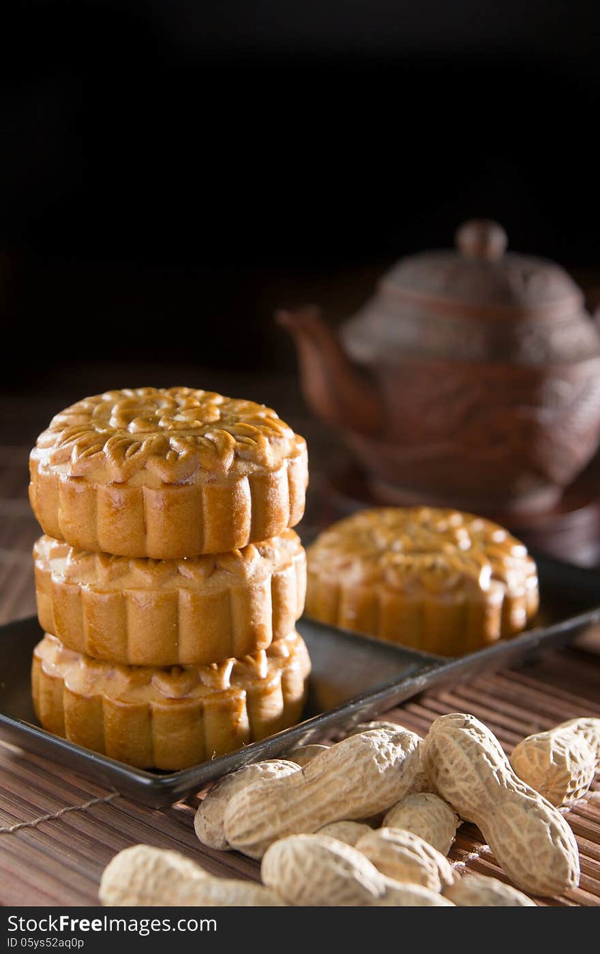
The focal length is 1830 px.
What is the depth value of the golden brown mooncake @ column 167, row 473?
42.5 centimeters.
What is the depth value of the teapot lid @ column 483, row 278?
61.1 centimeters.
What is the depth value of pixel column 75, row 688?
44.1 centimeters.
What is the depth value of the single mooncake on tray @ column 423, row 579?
51.0 centimeters.
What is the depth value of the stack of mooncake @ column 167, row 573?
43.4 centimeters.
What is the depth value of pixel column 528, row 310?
60.6 centimeters.
